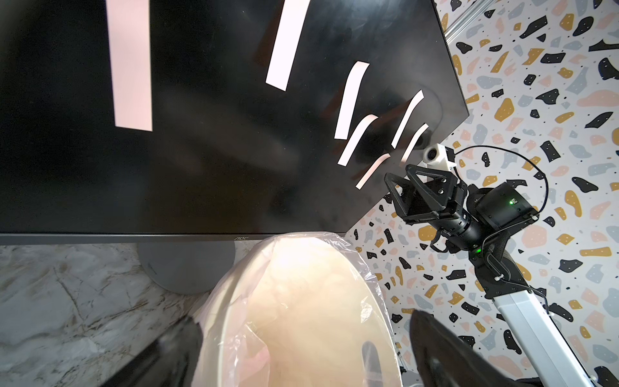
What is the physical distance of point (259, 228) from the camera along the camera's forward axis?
355 mm

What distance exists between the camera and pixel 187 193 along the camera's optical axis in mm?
235

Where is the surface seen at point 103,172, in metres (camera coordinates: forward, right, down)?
(0.181, -0.169, -0.021)

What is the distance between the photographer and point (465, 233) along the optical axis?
14.99 inches

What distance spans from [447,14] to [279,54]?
763mm

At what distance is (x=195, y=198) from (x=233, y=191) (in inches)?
1.64

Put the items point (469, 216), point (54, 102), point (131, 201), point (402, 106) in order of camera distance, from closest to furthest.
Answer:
point (54, 102), point (131, 201), point (402, 106), point (469, 216)

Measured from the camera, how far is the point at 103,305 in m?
0.346

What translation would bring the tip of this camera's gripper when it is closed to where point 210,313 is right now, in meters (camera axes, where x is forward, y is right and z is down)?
(0.090, -0.082, 0.040)

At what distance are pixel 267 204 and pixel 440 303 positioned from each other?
709mm

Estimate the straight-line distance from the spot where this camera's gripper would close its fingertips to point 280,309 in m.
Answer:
0.357

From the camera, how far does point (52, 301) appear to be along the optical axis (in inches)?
12.31

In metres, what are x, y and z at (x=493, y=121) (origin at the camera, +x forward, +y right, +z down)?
(0.631, 0.545, -0.215)

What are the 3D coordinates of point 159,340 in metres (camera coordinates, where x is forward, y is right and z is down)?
(0.077, -0.052, 0.047)

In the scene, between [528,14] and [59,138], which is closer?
[59,138]

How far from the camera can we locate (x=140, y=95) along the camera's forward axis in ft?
0.494

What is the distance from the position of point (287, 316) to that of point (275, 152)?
30.6cm

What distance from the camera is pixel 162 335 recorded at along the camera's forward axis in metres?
0.079

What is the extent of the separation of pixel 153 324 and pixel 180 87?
39.2cm

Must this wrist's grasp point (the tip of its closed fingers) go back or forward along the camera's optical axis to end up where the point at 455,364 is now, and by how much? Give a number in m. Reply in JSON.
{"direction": "back", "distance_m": 0.029}

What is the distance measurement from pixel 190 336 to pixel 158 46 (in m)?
0.160

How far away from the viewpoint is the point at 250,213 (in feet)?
1.028

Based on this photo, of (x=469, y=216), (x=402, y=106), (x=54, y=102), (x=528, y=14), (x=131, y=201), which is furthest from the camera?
(x=528, y=14)

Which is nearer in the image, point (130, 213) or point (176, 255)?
point (130, 213)

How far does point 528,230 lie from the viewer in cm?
58.9

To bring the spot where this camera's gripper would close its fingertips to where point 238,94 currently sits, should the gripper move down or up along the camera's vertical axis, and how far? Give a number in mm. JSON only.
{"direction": "up", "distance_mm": 134}

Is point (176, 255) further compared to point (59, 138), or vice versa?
point (176, 255)
